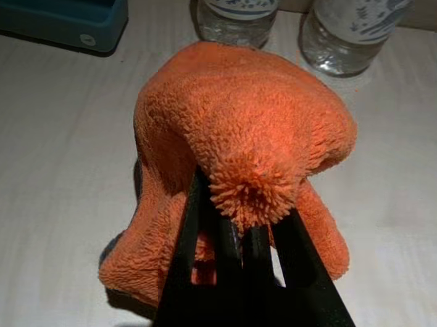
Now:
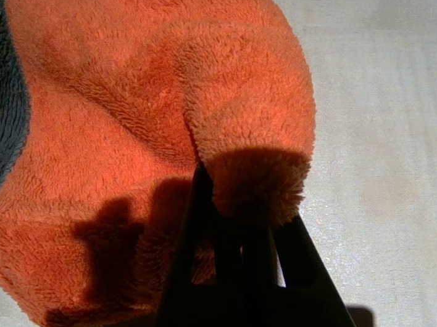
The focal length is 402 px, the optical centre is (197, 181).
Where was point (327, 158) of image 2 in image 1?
[361, 312]
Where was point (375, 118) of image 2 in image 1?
[389, 286]
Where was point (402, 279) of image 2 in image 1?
out of view
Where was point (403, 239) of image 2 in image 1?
out of view
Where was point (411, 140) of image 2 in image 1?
[413, 302]
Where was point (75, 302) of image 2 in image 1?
out of view
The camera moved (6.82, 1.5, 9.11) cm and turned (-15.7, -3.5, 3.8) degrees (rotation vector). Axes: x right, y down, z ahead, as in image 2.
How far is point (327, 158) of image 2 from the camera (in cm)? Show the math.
Same point in image 1: (361, 312)
Lens distortion: small
Without the rotation = (361, 312) rotated by (15.7, 3.5, -3.8) degrees = (387, 188)
Shift in x = 387 − 327 = 60 px
Pixels from centre = 387 − 197 = 190 px
Depth = (focal length × move right − pixels from centre × move ahead) ÷ shift = (402 × 6.82 − 190 × 9.11) ÷ 60 = (2741.64 − 1730.9) ÷ 60 = 1010.74 ÷ 60 = 16.8 cm
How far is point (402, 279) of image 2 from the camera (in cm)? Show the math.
Same point in image 1: out of view, so can't triangulate
Depth ≈ 15.5 cm
